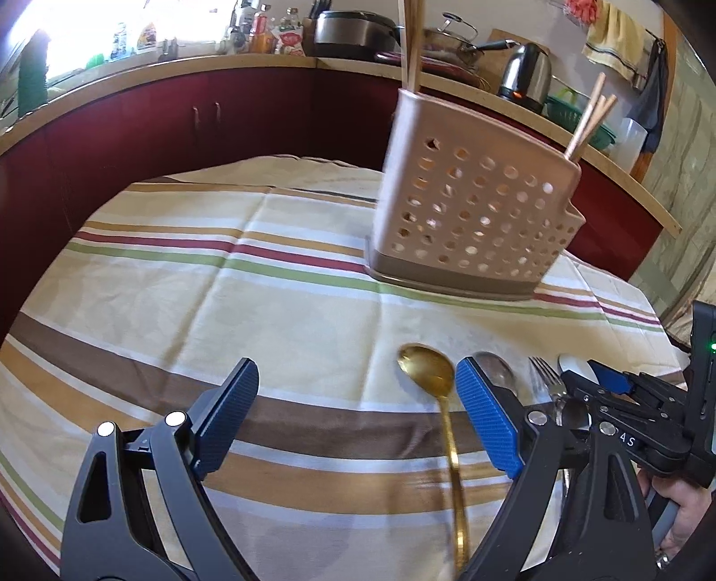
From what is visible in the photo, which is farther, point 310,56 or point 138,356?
point 310,56

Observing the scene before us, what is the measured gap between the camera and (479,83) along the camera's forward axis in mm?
716

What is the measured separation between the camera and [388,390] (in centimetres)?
16.2

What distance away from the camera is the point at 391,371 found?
17.2 cm

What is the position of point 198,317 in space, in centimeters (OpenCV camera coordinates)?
(-11.3, 2.1, 17.0)

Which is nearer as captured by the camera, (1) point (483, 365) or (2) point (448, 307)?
(1) point (483, 365)

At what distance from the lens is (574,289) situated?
287 millimetres

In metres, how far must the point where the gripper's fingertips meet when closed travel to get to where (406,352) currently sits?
0.06

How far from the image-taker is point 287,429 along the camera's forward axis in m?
0.13

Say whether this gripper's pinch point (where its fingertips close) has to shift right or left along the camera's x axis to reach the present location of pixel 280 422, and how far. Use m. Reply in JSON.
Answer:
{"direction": "left", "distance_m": 0.043}

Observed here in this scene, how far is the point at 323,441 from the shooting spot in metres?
0.13

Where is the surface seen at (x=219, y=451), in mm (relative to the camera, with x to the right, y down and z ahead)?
(-45, 53, 69)

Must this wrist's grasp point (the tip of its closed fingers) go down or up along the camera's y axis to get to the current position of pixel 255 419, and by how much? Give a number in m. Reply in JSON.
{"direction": "down", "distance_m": 0.038}

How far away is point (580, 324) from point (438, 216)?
22.9 centimetres

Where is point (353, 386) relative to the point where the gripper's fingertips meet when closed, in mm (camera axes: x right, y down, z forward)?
(-2, 25, 29)

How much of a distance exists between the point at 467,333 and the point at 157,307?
24.2 centimetres

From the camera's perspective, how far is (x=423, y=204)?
0.592 feet

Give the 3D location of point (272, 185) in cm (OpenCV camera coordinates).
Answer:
(-11.5, -13.8, 33.8)

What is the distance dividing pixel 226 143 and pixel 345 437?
0.75 metres

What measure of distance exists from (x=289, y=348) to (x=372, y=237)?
0.12 meters

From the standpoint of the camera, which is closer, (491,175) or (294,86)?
(491,175)

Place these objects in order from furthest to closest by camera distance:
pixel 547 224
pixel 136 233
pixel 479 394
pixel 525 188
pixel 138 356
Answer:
pixel 136 233 → pixel 547 224 → pixel 525 188 → pixel 138 356 → pixel 479 394

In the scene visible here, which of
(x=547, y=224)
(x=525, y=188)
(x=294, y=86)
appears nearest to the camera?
(x=525, y=188)

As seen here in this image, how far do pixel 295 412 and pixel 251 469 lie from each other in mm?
43

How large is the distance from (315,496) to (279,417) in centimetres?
4.9

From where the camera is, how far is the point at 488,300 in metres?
0.24

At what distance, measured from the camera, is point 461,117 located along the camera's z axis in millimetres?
132
